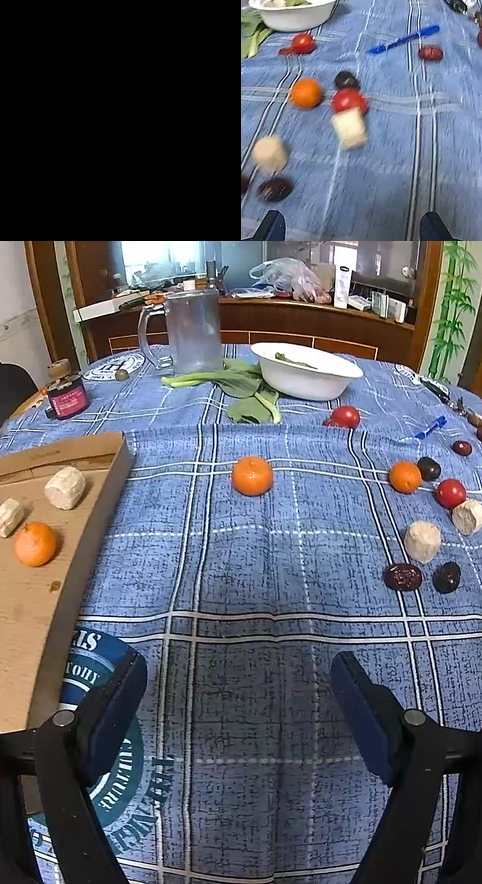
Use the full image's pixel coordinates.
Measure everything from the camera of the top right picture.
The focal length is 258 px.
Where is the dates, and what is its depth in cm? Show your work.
Location: (275, 189)
Endpoints: (270, 178), (281, 201)
Apparent span = √((281 - 270)² + (201 - 178)²) = 25 px
Real span ≈ 1.9 cm
Distance = focal length × real span / apparent span = 258 × 1.9 / 25 = 19.6 cm
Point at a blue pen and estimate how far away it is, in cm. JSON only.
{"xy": [404, 38], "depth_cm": 32.5}
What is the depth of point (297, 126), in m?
0.245
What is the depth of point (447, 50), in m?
0.306
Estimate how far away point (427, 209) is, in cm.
18.0
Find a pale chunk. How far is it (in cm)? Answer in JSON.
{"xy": [269, 153], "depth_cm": 20.1}
